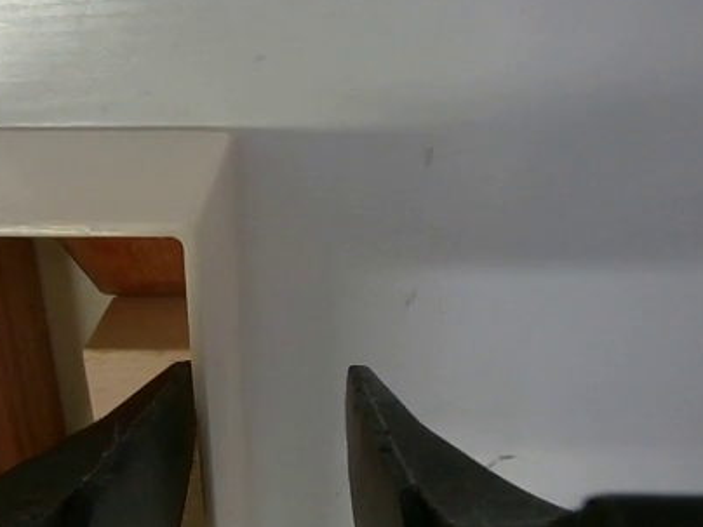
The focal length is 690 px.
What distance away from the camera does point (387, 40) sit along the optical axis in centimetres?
16.4

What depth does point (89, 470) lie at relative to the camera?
8.4 cm

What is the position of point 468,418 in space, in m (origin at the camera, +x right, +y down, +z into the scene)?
(0.035, 0.047, 0.208)

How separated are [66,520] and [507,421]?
0.531 feet

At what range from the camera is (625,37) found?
167mm

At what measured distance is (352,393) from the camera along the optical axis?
0.12 meters

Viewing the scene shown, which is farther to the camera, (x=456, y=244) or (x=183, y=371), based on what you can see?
(x=456, y=244)

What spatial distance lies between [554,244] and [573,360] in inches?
1.48

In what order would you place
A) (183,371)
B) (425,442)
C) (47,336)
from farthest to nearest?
(47,336) → (183,371) → (425,442)

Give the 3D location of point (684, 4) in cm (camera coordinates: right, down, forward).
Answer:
(7.6, -5.9, 16.5)

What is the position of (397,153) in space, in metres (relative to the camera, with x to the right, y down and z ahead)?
(0.011, -0.027, 0.175)

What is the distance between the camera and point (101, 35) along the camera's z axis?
159mm

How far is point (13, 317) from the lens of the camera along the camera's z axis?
16.6 cm

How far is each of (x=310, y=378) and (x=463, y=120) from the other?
83 millimetres

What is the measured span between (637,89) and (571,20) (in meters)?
0.02

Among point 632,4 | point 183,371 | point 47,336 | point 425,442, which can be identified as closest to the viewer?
point 425,442

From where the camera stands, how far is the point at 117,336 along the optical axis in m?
0.16

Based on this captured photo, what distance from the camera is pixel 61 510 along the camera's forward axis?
0.07 metres

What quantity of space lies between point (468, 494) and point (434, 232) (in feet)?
0.36

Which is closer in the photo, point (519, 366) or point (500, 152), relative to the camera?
point (500, 152)

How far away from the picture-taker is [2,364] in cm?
16.1

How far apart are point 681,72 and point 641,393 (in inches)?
3.62

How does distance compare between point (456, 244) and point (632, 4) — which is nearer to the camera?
point (632, 4)
